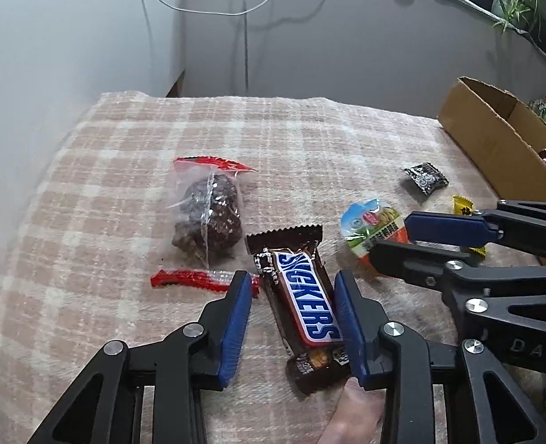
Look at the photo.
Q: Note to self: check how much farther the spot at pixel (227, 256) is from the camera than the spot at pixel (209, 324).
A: 5.5cm
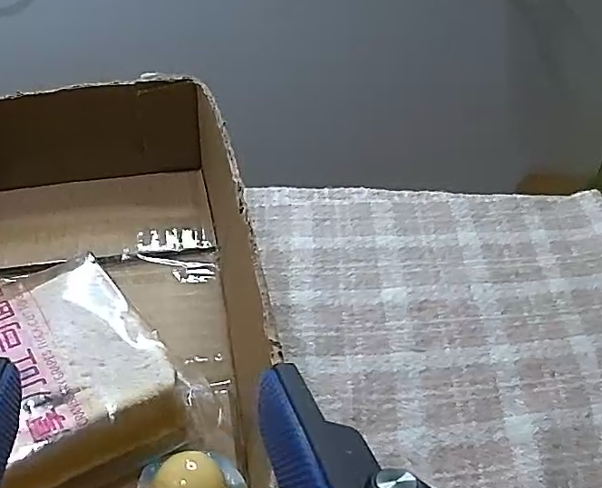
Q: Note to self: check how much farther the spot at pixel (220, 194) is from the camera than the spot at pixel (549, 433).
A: 5.1cm
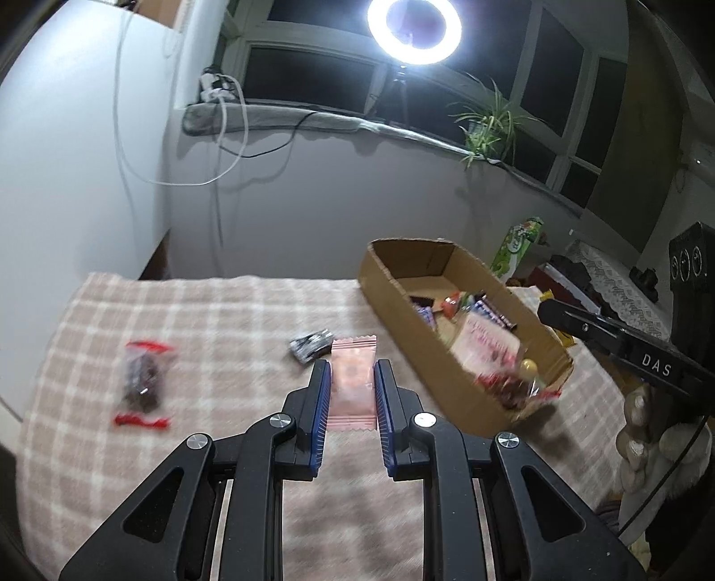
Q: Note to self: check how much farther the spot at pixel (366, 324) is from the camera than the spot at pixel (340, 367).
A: 18.7cm
